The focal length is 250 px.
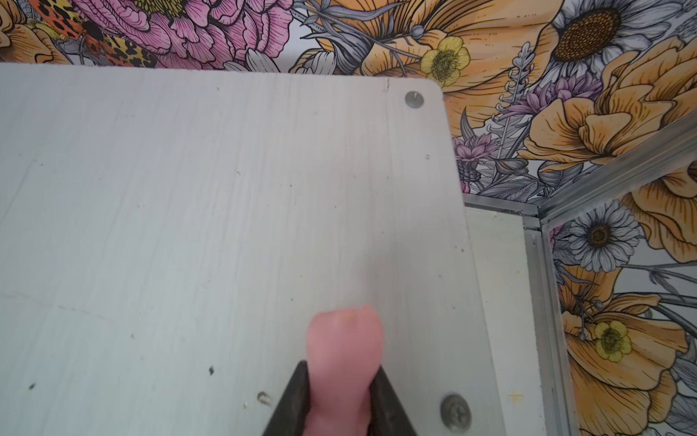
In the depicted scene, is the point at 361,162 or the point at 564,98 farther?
the point at 564,98

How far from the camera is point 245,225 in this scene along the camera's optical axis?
127mm

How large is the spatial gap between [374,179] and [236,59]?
35.2cm

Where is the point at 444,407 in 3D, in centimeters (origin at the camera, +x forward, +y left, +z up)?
(10.2, -3.9, -7.2)

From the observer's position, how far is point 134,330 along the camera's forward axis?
0.342ft

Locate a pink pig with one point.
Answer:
[345, 333]

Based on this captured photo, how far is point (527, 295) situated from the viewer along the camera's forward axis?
48.5 cm

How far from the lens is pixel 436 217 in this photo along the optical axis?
0.137m

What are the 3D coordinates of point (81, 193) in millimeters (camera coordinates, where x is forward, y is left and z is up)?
(128, 141, 12)

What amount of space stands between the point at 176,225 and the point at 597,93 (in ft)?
1.614

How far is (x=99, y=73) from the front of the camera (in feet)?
0.529

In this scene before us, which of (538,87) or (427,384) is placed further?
(538,87)

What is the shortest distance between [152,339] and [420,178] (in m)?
0.149

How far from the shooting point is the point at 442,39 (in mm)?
318

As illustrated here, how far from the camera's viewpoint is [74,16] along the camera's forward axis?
0.349m

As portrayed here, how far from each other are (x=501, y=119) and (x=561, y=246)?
0.329 metres

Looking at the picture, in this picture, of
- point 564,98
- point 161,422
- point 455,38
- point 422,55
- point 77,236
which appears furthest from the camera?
point 564,98

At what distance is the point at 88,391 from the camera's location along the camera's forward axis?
0.094 metres
